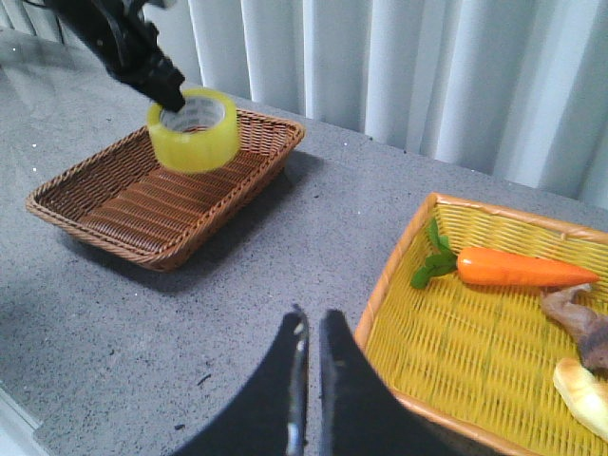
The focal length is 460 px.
### For someone facing the lens head-on, which arm, right or left, would have to reach across their body to touch the tape?
left

### Suppose the image were accidentally flipped top-to-bottom. On which side of centre would the brown wicker basket at (144, 213) then be, right or left?
left

